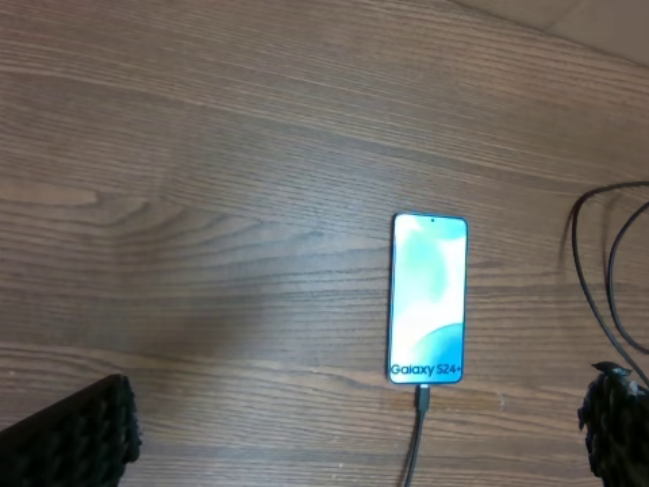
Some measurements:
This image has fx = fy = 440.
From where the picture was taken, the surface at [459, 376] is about 41 centimeters away.
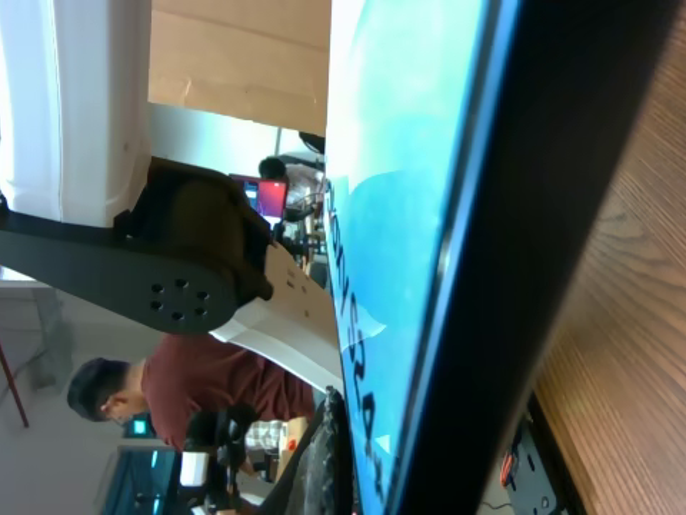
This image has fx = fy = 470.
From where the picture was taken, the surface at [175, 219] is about 26 centimeters away.
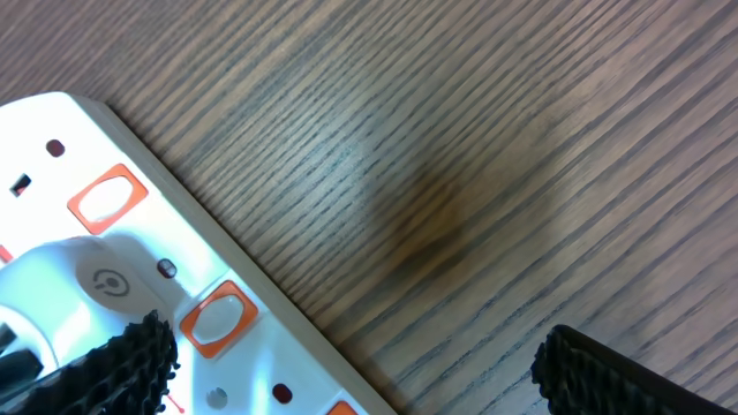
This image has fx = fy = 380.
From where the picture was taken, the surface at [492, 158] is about 13 centimeters away.
